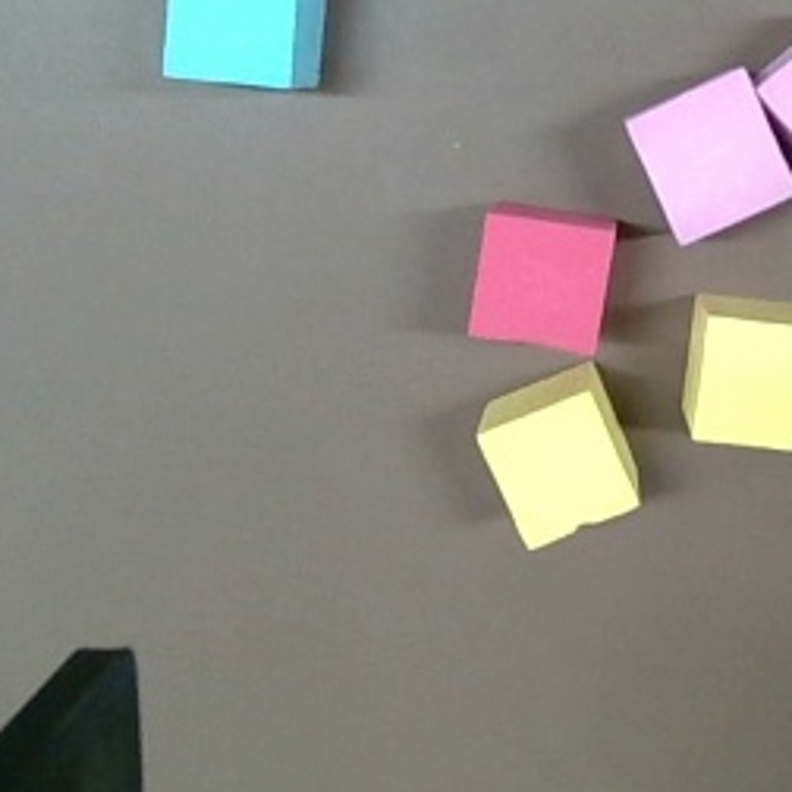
Seen from the wrist camera, is moving the purple block seen at <708, 152> toward the yellow block seen at <554, 451> a move to the right or to the left?

left

For the purple block seen at <708, 152>, the stationary target, which direction must the dark pink-red cube seen at <548, 262> be moved horizontally in the image?

right

Fingers open to 1.8in. Is the dark pink-red cube seen at <548, 262> narrow enough for them? Answer yes or no.

no

Based on the image, is the purple block seen at <708, 152> less than 1in across? Answer yes or no.

no

If the robot picked up the purple block seen at <708, 152> and carried it over to the yellow block seen at <554, 451>, would it move up or down in the image?

down

